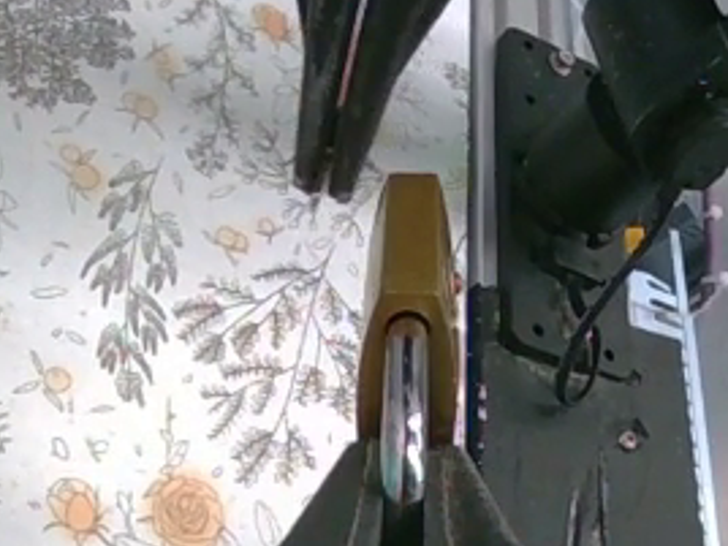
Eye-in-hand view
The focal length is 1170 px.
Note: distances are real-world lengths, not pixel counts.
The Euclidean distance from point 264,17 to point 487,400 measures 21 cm.
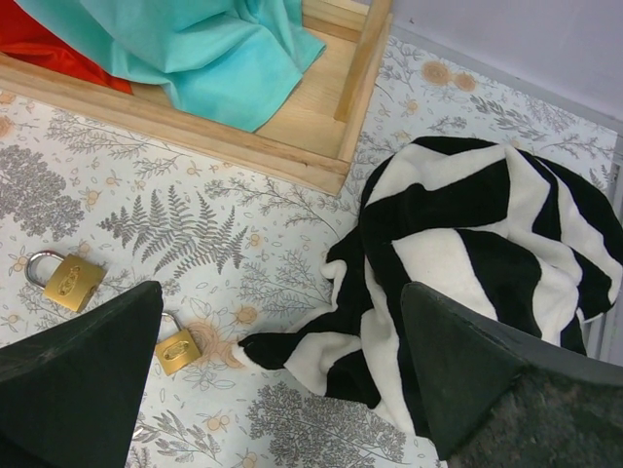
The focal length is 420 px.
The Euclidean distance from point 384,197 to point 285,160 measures 11 cm.
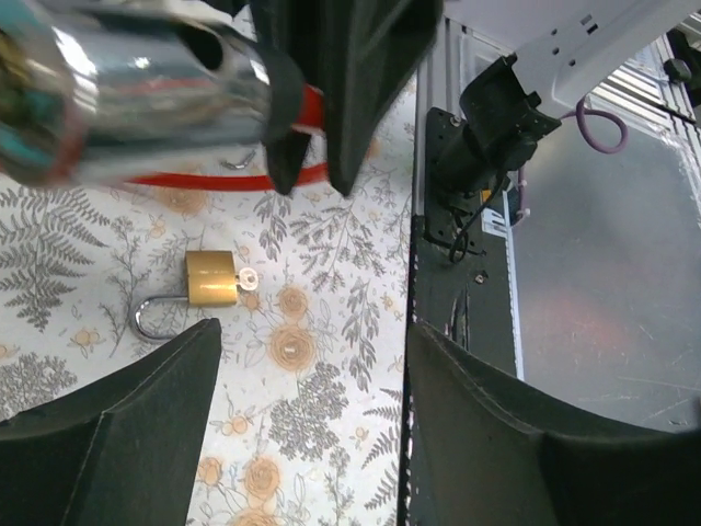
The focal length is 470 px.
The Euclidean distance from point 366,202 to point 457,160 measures 11 cm.
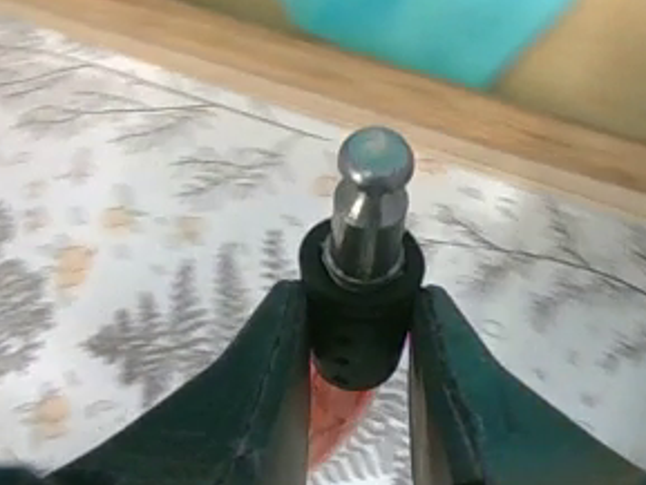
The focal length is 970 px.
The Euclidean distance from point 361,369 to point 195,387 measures 5 cm.
